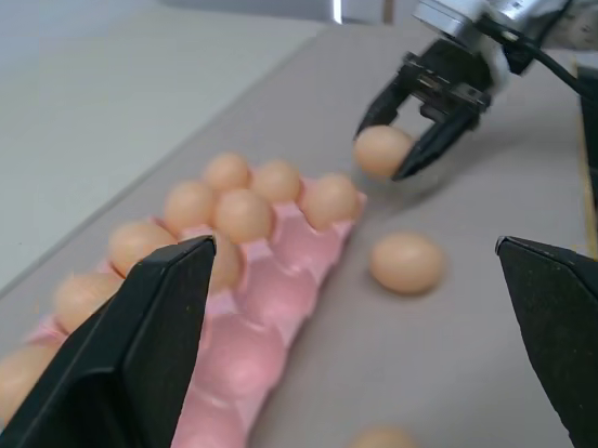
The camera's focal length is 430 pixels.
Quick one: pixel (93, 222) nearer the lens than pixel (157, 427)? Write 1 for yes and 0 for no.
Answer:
0
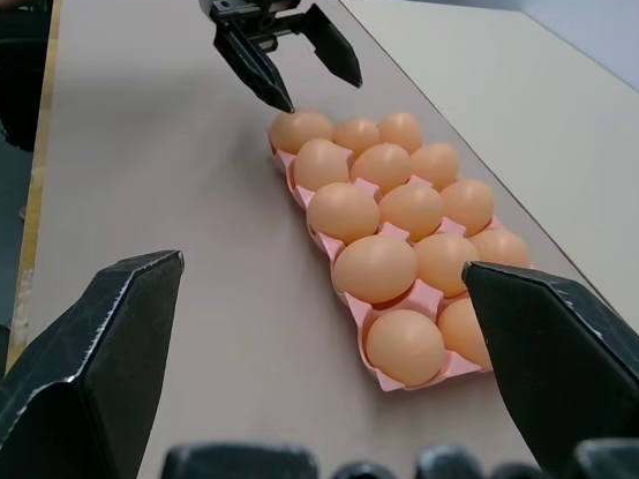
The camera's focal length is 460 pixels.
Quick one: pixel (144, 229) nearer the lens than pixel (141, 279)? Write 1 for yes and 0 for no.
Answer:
0
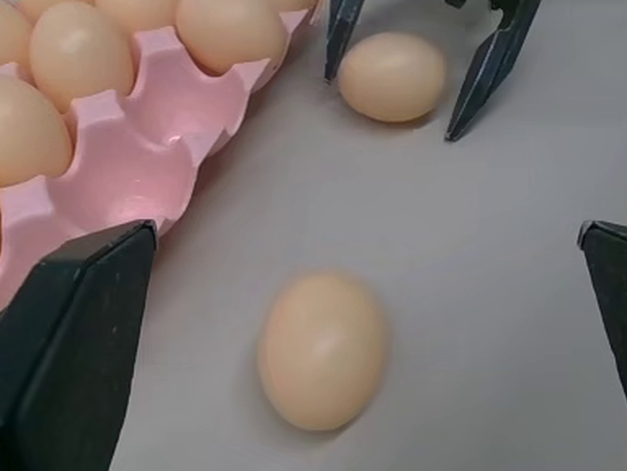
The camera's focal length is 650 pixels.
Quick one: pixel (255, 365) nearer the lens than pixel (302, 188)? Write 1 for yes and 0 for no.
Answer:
1
